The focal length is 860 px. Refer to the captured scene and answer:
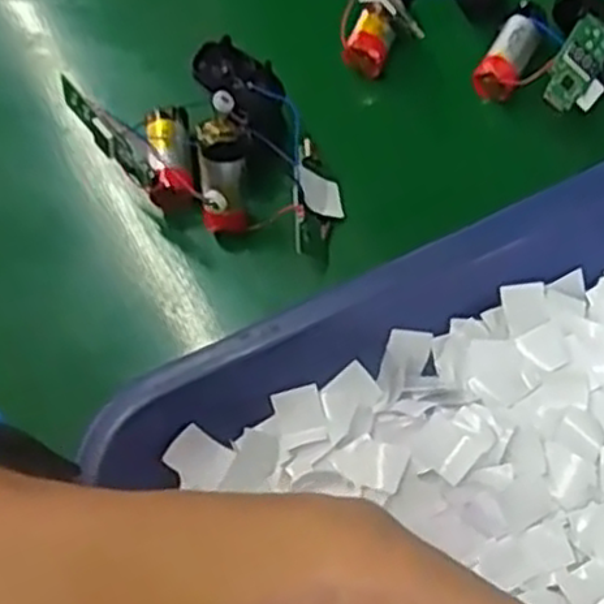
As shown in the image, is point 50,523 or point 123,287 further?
point 123,287

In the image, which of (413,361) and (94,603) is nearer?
(94,603)

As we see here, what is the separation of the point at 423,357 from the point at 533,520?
0.217 feet

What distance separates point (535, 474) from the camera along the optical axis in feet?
0.841

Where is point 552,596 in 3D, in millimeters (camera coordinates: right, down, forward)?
(75, 89, 241)

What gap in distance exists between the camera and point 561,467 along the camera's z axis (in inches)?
10.09

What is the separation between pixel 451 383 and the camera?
27.9 centimetres

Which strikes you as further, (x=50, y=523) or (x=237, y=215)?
(x=237, y=215)

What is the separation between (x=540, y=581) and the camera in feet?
0.799

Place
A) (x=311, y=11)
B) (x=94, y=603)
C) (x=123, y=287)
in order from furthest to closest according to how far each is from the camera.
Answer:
(x=311, y=11), (x=123, y=287), (x=94, y=603)

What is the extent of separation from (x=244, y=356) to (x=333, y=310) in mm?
31

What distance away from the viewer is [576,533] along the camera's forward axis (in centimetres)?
24.8

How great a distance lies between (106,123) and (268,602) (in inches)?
7.64

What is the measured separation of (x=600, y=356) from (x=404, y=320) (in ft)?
0.214

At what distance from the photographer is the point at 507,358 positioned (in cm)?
27.3

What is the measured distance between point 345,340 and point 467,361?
0.041m

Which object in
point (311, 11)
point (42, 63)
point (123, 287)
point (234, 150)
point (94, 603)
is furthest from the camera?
point (311, 11)

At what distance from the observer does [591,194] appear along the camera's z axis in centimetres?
27.9

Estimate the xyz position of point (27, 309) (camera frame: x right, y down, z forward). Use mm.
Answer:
(-99, 5, 344)

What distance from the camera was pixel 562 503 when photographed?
0.830ft

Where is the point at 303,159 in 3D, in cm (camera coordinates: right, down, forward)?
(0.2, -5.0, 32.5)

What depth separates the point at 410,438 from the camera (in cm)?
26.2

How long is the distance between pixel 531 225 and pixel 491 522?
3.88 inches
